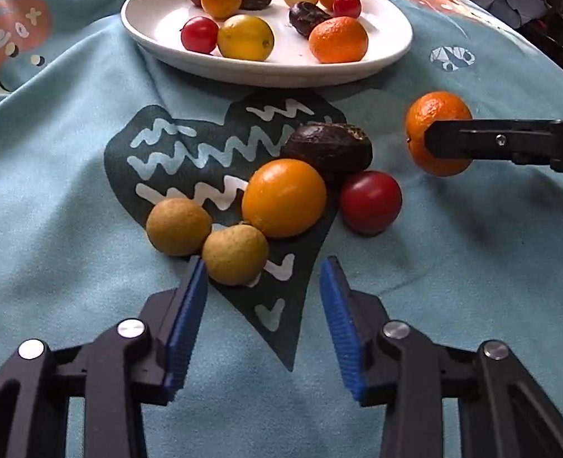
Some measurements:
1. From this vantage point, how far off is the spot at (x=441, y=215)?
Depth: 18.4 centimetres.
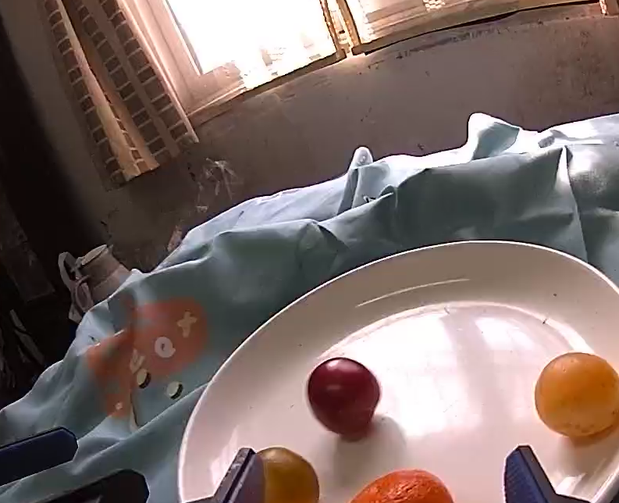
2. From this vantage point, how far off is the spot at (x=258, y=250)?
Depth: 42.8 centimetres.
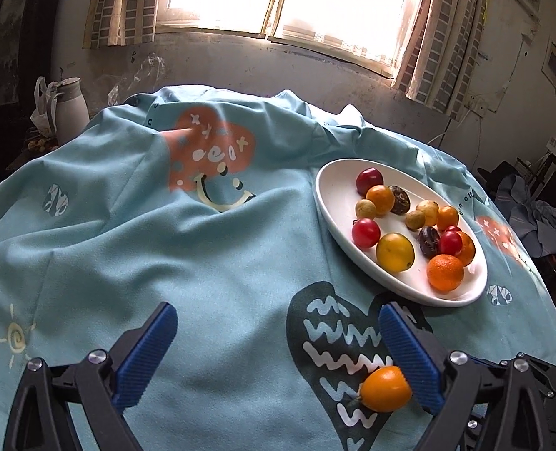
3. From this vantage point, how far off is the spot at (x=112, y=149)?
Depth: 24.0 centimetres.
